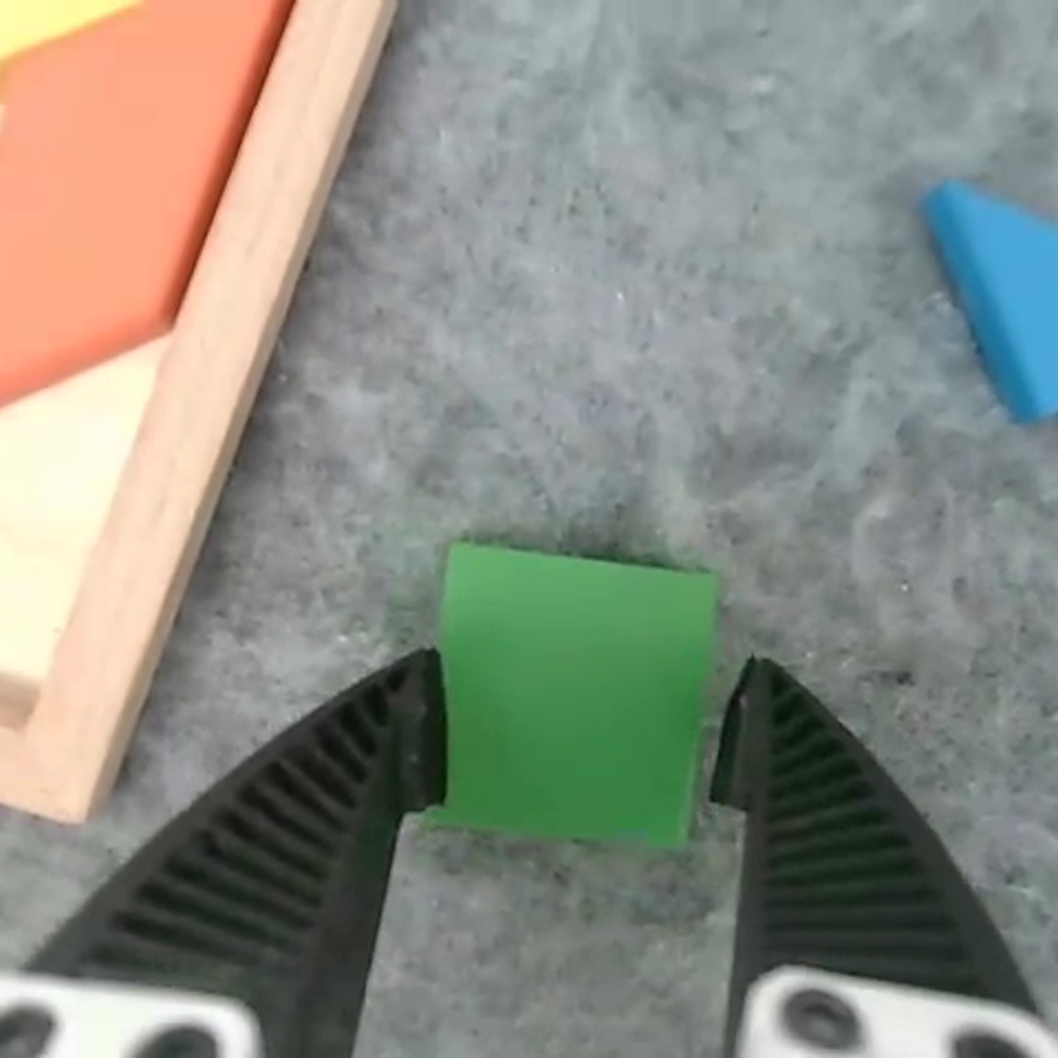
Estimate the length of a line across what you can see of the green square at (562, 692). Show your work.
Physical size ≈ 3.7 cm
Endpoints: (544, 836), (579, 558)
Apparent size = √((579 − 544)² + (836 − 558)²) = 280 px
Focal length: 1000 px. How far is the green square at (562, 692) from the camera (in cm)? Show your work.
Depth = focal length × physical size / apparent size = 1000 × 3.7 / 280 = 13.2 cm
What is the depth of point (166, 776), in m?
0.138
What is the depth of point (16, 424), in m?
0.134
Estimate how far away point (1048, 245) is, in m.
0.139
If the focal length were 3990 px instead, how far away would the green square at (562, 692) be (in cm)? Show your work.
Depth = focal length × physical size / apparent size = 3990 × 3.7 / 280 = 52.7 cm
